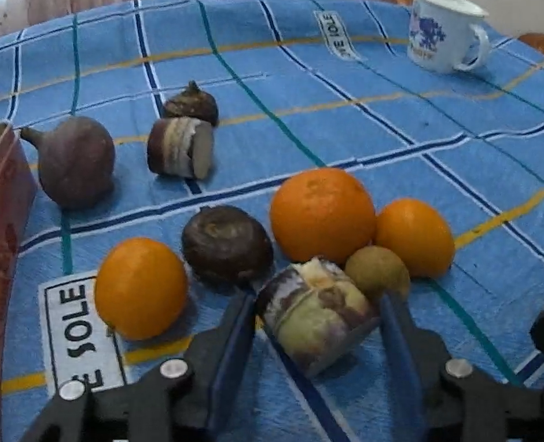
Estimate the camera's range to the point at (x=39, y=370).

approx. 113 mm

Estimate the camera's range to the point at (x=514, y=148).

approx. 246 mm

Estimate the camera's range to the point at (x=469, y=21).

approx. 324 mm

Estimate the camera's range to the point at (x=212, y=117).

approx. 244 mm

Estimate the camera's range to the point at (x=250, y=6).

approx. 370 mm

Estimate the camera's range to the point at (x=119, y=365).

approx. 120 mm

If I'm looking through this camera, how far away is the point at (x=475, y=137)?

approx. 256 mm

